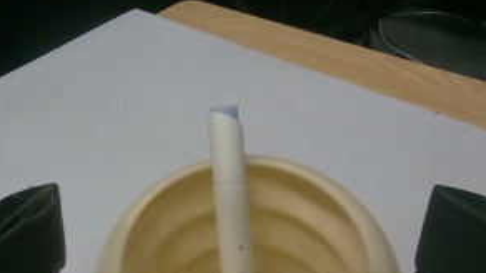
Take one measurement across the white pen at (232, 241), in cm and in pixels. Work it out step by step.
True size ≈ 1.1 cm
Endpoints: (219, 243), (251, 240)
Size in the image = √((251 − 219)² + (243 − 240)²) = 32 px
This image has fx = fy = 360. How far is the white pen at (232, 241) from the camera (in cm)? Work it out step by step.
Distance = focal length × true size ÷ size in the image = 360 × 1.1 ÷ 32 = 12.4 cm
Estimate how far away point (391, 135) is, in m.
0.28
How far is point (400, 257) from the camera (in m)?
0.21
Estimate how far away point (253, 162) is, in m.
0.14
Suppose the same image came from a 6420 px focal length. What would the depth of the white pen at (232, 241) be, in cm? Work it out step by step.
Distance = focal length × true size ÷ size in the image = 6420 × 1.1 ÷ 32 = 220.7 cm
